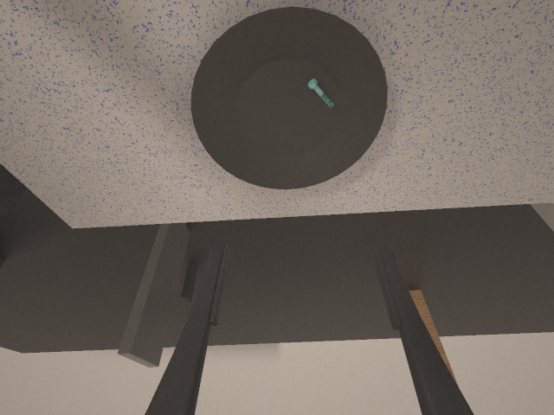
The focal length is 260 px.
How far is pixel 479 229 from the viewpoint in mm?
1928

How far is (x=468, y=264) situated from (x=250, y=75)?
2796mm

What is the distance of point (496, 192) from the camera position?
1.256ft

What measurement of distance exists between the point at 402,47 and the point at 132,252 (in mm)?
2269

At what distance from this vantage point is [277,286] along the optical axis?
260.4 cm

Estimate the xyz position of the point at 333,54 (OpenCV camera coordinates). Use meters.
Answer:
(0.049, -0.132, 0.228)

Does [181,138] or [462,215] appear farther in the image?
[462,215]

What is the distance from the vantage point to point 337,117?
0.921 feet

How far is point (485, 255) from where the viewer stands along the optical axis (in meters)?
2.222

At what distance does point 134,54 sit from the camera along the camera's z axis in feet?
0.769

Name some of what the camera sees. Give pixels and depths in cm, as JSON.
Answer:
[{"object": "plate", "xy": [277, 102], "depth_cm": 26.7}, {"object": "bolt", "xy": [319, 92], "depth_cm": 25.3}]

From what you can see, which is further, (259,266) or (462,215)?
(259,266)

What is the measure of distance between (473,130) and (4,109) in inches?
19.91

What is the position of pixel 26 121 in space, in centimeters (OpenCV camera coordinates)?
(-26.7, -9.2, 28.1)

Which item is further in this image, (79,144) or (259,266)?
(259,266)

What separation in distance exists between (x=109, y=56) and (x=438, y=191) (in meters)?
0.423

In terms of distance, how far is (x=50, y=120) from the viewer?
281mm

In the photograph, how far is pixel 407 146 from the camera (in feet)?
1.040
